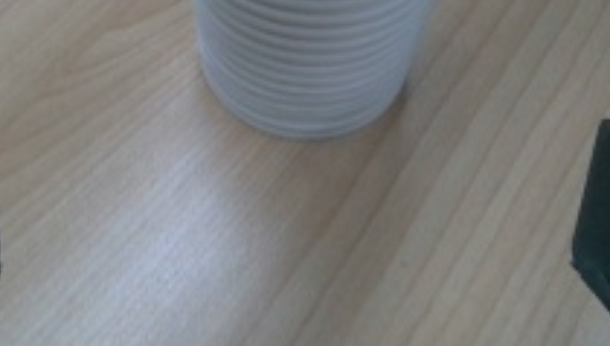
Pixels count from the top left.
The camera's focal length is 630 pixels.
The distance between the camera and the surface at column 535, row 71 comes out to 22.4 cm.
The distance between the camera and the surface at column 524, row 196 comes out to 20.3 cm.
The distance between the camera and the surface at column 7, row 207 comes out to 19.0 cm.
The distance between the camera and the surface at column 553, row 277 comes out to 19.2 cm.
The distance between the camera and the surface at column 207, row 289 comes out to 18.3 cm.
